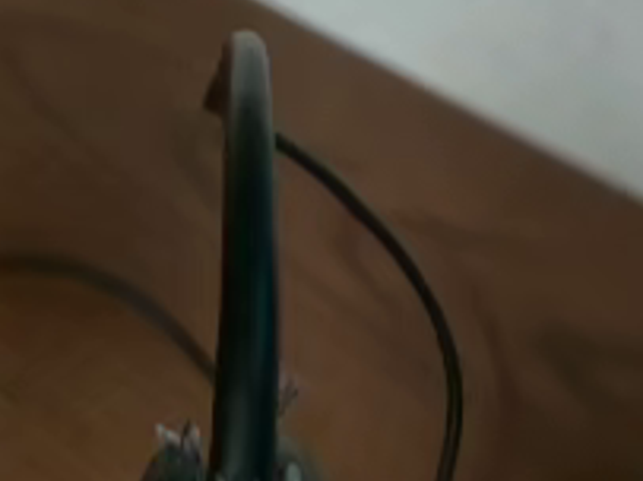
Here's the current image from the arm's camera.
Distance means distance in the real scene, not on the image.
I'd like to know the distance between the point at x=467, y=419 and the point at x=476, y=45.
7.2 inches
depth from camera for the point at x=340, y=197
19.3 inches
Looking at this photo, what's the depth of the point at x=182, y=52?
20.6 inches
Distance of the point at x=1, y=314 from the lens?
16.6 inches
